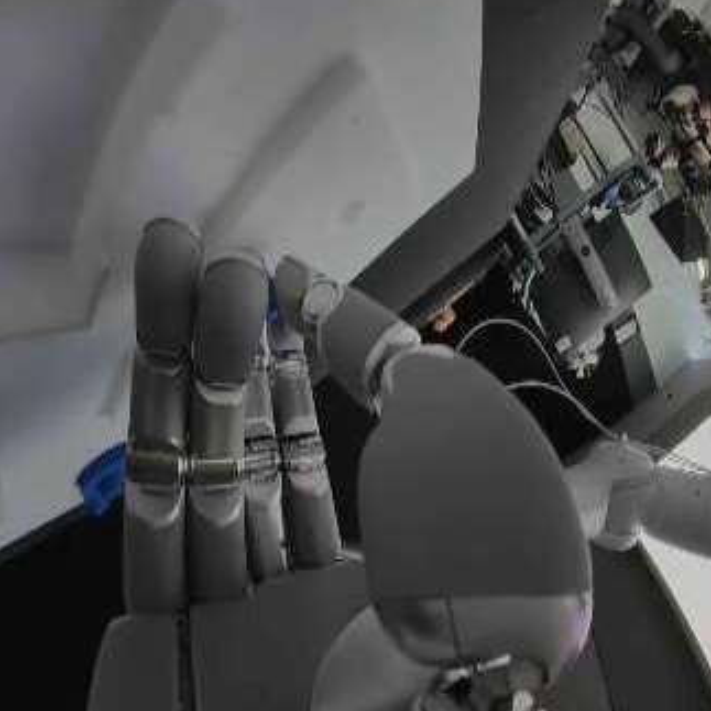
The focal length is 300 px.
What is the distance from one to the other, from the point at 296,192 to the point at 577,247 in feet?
3.972

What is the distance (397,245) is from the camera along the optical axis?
0.251 m

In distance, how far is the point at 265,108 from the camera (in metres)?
0.067

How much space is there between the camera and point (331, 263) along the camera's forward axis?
0.588 feet

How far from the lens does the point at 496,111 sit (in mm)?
151

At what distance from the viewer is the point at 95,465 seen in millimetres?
150

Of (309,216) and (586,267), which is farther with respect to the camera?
(586,267)

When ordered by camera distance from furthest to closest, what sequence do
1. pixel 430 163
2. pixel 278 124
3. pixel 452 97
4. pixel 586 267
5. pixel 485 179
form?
pixel 586 267 > pixel 485 179 > pixel 430 163 > pixel 452 97 > pixel 278 124

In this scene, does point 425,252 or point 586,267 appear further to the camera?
point 586,267

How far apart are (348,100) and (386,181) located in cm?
6.1

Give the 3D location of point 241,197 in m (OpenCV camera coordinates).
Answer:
(-0.037, -0.042, 0.087)

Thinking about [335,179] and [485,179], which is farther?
[485,179]

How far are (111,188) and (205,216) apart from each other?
34 millimetres

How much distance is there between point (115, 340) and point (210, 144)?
0.076 meters

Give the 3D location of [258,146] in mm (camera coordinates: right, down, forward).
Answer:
(-27, -50, 76)

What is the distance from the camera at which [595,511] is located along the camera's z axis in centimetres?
28.4

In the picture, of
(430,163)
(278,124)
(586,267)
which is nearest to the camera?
(278,124)

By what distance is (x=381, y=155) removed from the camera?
11.8 cm

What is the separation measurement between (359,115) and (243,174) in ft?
0.141

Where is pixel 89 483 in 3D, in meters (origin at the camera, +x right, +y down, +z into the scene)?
(-0.193, 0.069, 0.149)

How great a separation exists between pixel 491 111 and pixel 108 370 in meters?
0.234

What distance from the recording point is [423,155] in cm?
14.0

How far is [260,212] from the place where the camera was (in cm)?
9.9
